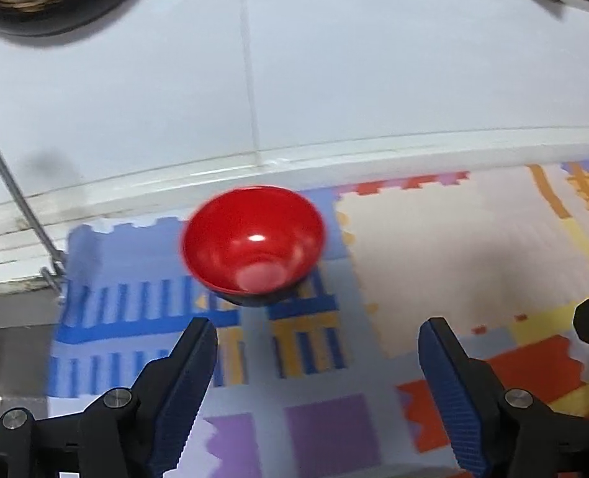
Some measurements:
### Range to the red bowl at (254, 239)? I need it in inches. Just the number.
13.9

### Estimate the distance that separates the tap at (4, 163) and the point at (542, 114). I need it in inches. Just the number.
23.6

### the point at (542, 114) further from lens than the patterned mat at (447, 264)
yes

### In this picture, how far from the camera is the point at (204, 473)? I need it in inches. Just the number.
9.2

